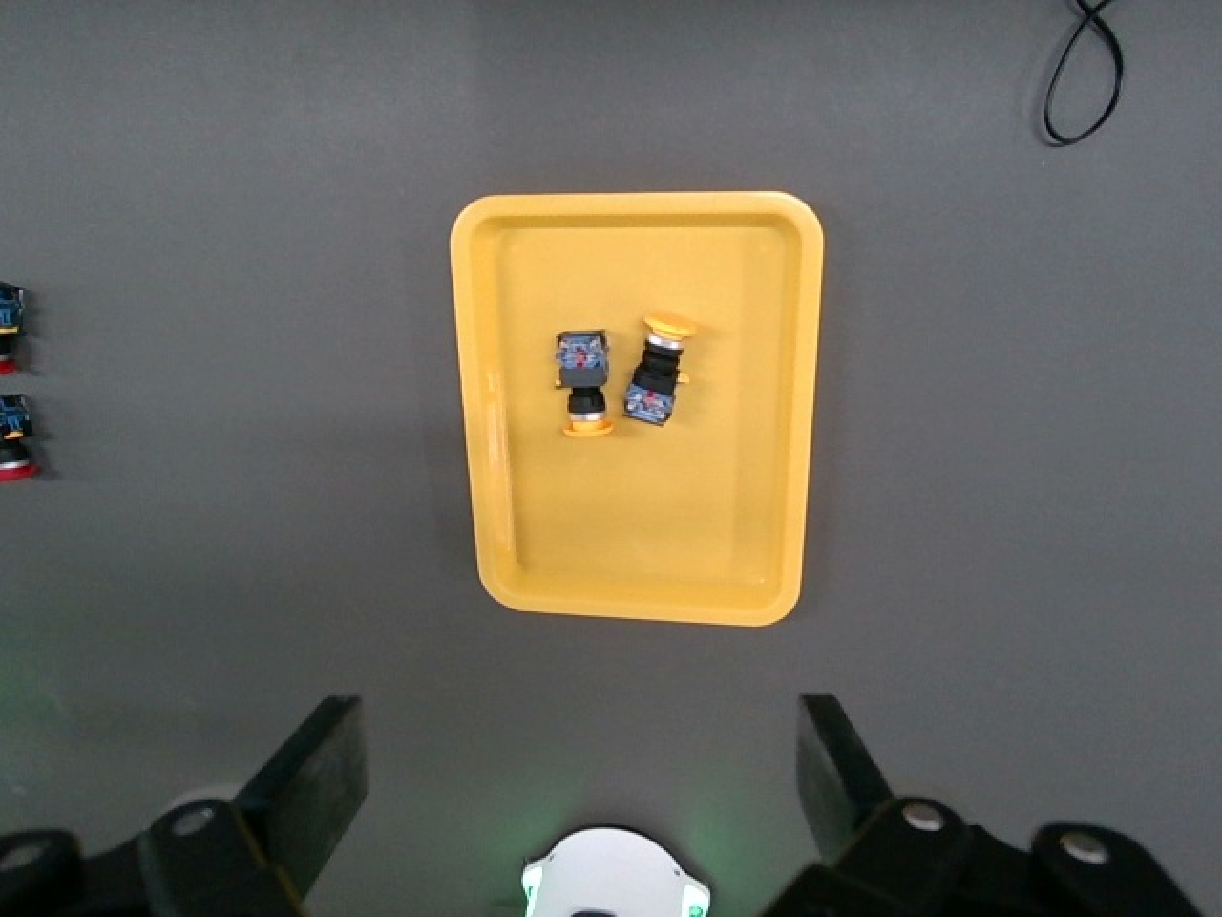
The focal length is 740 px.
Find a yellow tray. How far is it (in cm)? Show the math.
Location: (676, 520)
Edge pixels: (636, 193), (636, 618)
Size in the image = 618 − 193 = 425 px
Real size ≈ 33.7 cm
Depth = focal length × real size ÷ size in the image = 740 × 33.7 ÷ 425 = 58.7 cm
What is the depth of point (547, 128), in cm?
53.5
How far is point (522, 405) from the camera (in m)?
0.603
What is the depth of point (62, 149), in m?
0.600
